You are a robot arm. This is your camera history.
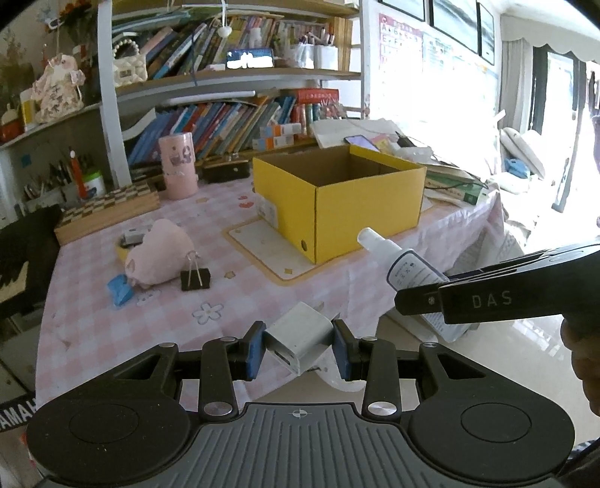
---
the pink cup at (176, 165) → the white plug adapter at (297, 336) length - 64.2 centimetres
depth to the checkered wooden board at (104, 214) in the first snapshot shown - 54.6 centimetres
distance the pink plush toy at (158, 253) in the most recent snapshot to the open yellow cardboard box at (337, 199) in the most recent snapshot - 26.2 centimetres
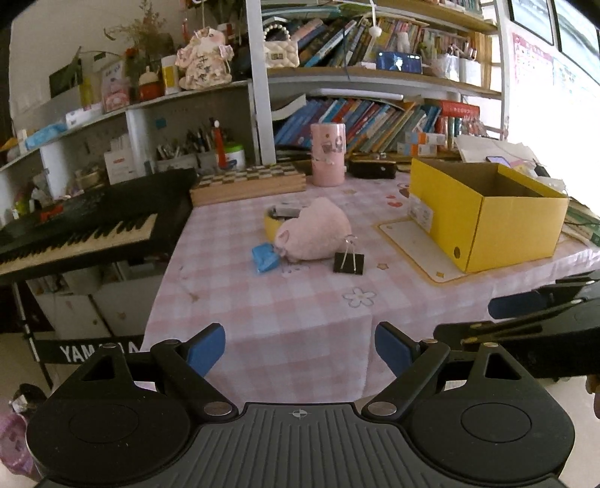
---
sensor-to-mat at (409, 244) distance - 44.6 centimetres
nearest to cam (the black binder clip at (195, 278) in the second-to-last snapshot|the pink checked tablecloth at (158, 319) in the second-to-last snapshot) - the pink checked tablecloth
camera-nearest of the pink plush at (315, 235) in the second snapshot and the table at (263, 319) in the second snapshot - the table
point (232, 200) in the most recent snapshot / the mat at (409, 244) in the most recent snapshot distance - 43.9 centimetres
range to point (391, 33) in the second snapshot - 69.7 centimetres
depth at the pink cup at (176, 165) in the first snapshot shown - 62.7 centimetres
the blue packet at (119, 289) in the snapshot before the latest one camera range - 34.3 centimetres
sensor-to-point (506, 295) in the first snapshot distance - 8.9 centimetres
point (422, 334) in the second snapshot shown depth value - 35.3 centimetres
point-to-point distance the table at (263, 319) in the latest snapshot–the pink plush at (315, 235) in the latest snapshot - 14.1 centimetres
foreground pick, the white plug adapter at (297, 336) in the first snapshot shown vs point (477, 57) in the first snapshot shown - the white plug adapter at (297, 336) in the first snapshot shown
